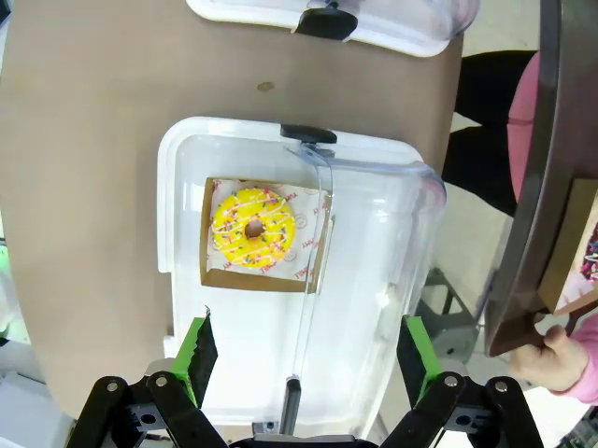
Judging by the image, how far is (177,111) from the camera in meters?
0.339

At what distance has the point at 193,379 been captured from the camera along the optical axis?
104mm

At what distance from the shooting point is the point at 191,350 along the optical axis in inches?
4.35

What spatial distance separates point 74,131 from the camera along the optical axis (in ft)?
1.058

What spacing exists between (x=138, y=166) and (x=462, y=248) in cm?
160.3

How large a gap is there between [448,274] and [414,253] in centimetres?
137.6

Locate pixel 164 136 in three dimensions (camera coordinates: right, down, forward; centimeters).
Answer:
(-14.0, -10.0, 32.2)

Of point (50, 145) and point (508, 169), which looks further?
point (508, 169)

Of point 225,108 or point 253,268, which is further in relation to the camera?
point 253,268

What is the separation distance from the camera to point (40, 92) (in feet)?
0.968

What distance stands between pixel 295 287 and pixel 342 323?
10.8cm

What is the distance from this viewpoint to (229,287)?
387mm

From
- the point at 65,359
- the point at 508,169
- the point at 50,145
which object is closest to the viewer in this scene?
the point at 50,145

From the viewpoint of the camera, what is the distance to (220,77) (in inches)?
13.13

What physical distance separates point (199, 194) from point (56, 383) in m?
0.448

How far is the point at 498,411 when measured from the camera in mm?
76

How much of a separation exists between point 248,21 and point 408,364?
1.092 feet

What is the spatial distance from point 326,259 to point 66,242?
33.8 cm

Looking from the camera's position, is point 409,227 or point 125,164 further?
point 409,227

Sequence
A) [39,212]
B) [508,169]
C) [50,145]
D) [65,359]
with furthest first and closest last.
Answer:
[508,169] → [65,359] → [39,212] → [50,145]

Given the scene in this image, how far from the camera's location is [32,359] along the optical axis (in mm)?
1462

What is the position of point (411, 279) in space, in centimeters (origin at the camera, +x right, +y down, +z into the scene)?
(14.7, 6.1, 42.4)

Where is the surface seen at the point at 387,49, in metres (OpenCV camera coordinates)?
(0.103, -0.216, 0.348)
